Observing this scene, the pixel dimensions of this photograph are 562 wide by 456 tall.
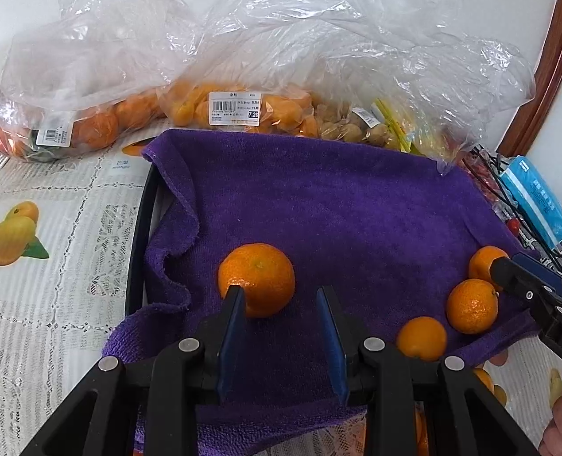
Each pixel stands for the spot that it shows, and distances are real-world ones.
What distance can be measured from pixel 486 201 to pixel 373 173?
0.475 ft

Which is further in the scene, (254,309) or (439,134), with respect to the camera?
(439,134)

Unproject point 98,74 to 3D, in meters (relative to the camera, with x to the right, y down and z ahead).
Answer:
(-0.131, -0.110, 0.139)

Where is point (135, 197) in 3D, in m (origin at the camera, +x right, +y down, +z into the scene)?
(-0.112, -0.023, 0.188)

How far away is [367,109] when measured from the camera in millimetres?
307

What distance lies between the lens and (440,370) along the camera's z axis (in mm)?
62

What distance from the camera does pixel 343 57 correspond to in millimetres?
216

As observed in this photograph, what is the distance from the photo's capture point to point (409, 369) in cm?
6.2

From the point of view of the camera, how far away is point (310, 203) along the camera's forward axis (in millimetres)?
221

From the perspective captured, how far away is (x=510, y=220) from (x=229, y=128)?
38.8cm

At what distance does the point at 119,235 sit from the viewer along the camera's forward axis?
164 millimetres

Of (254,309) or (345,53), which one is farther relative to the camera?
(345,53)

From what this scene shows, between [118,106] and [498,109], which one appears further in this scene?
[118,106]

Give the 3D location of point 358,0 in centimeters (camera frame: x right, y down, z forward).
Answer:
(3.9, -11.6, 9.8)

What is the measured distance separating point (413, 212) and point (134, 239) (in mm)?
240

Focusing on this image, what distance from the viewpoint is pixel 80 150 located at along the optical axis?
0.198m

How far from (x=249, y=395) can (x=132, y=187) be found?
17.3 cm

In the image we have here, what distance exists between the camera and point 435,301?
18.0 cm

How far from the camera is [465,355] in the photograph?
0.117 meters

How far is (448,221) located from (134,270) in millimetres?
288

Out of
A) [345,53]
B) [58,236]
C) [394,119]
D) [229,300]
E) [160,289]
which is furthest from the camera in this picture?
[394,119]

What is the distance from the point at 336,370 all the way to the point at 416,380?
0.082 ft

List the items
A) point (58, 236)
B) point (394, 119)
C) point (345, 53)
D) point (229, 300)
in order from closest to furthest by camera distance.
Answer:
point (229, 300), point (58, 236), point (345, 53), point (394, 119)
